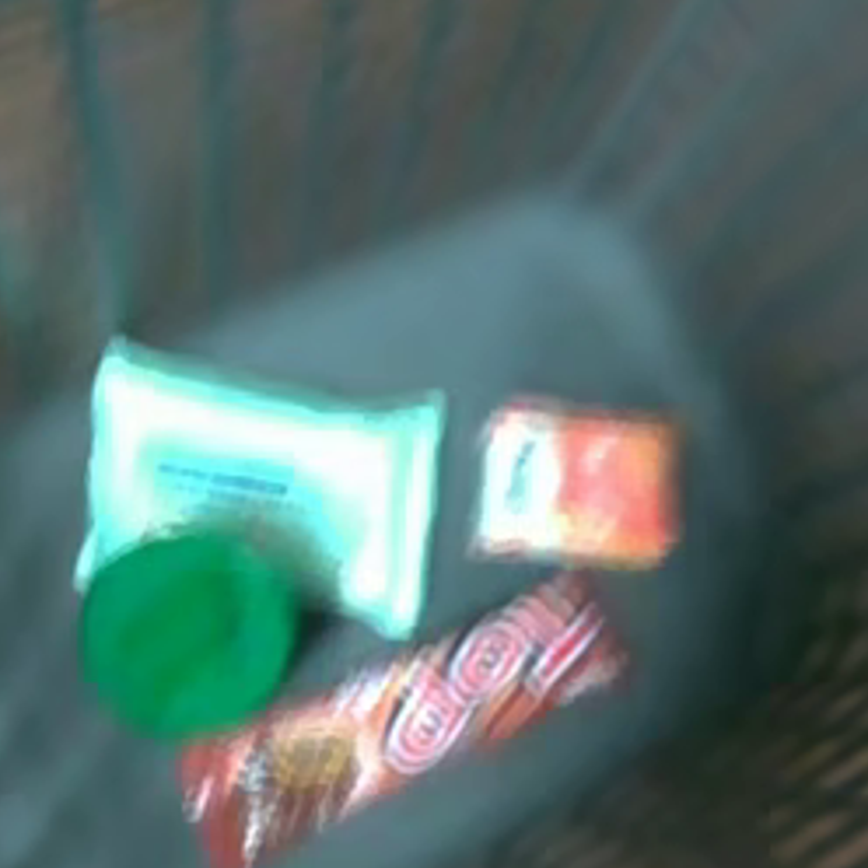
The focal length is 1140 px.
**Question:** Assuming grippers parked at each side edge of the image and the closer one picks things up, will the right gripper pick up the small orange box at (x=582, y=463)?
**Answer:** yes

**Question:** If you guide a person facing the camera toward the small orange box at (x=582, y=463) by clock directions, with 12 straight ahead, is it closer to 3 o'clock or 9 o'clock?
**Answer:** 9 o'clock

